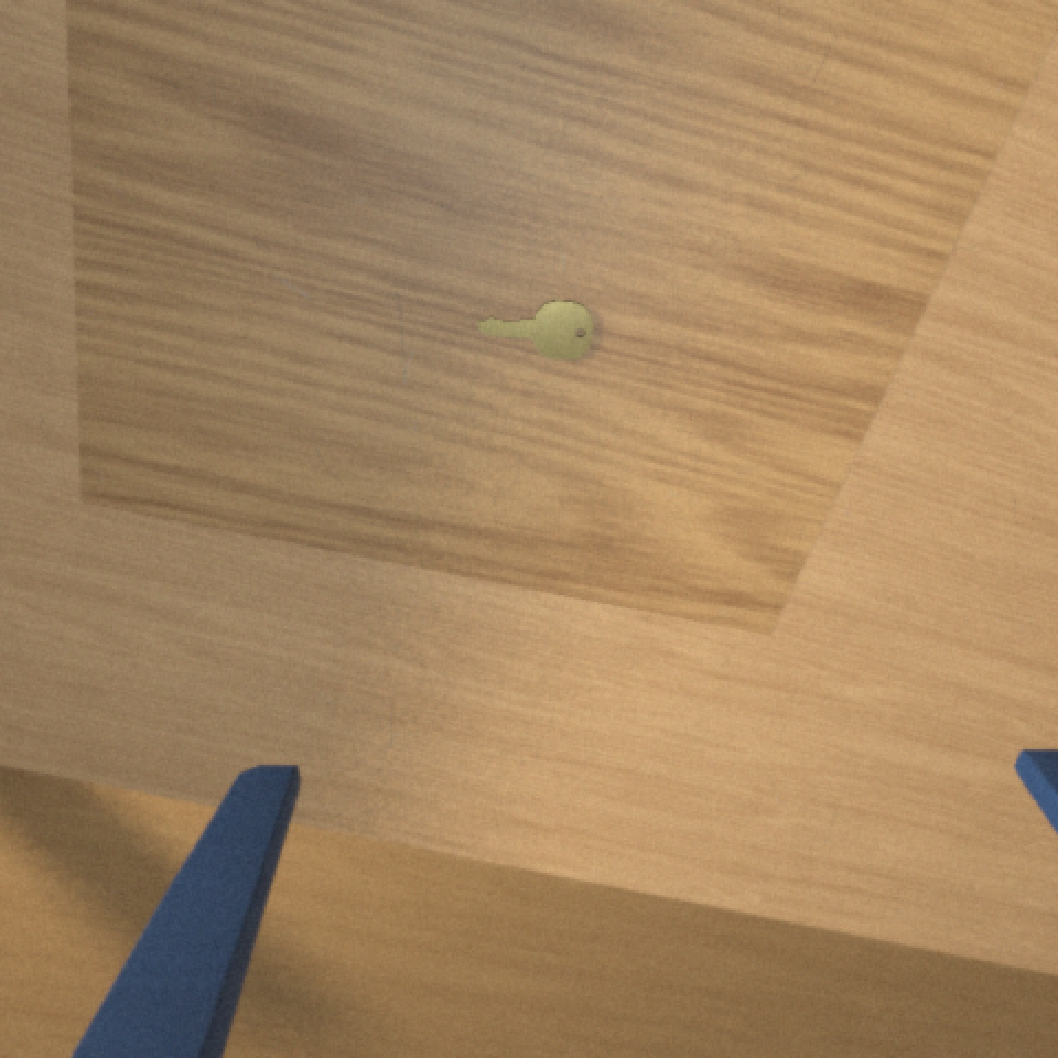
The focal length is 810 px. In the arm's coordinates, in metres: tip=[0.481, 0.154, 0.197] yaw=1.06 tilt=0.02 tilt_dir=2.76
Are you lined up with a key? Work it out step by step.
Key: at (547, 329)
Where the gripper would land: (568, 304)
Gap right in the image: about -0.009 m
Gap up in the image: about -0.011 m
Image right, in the arm's axes = (cos(yaw), sin(yaw)) = (cos(1.06), sin(1.06)) = (0.489, 0.872)
Image up, in the arm's axes = (-sin(yaw), cos(yaw)) = (-0.872, 0.489)
Move = gap right * image right + gap up * image up = -0.009 * (0.489, 0.872) + (-0.011) * (-0.872, 0.489) = (0.005, -0.013) m
New position = tip + move = (0.481, 0.154) + (0.005, -0.013) = (0.486, 0.141) m
Length of the move = sqrt(0.005^2 + (-0.013)^2) = 0.014 m
Lined up (within 0.02 m)? 0.014 < 0.02, so yes
